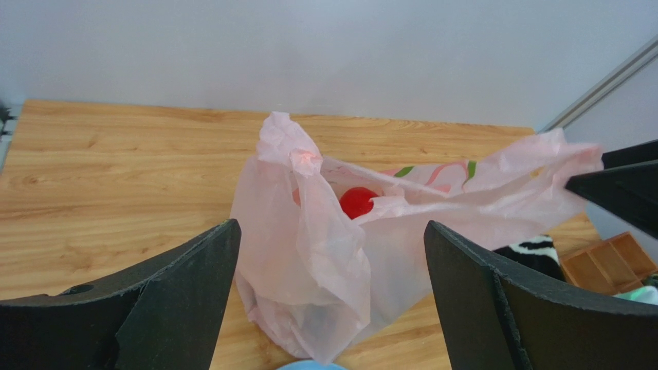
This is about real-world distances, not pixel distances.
1. how far is it the spot at <227, 61> to the spot at <604, 141>
86.3 cm
2. please estimate depth for the spot at <98, 203>
46.4 cm
3. Out of the spot at <227, 61> and the spot at <10, 273>, which is closer in?
the spot at <10, 273>
4. Find the depth of the spot at <561, 262>.
61.5 cm
5. So is the spot at <604, 141> further from the camera than 170 cm, would you say?
no
6. dist the spot at <174, 343> to the spot at <65, 261>?
44.2 cm
7. If you measured from the camera, would the spot at <65, 261> or the spot at <174, 343> be closer?
the spot at <174, 343>
8. dist the spot at <10, 273> to the spot at <561, 262>?
83.8 cm
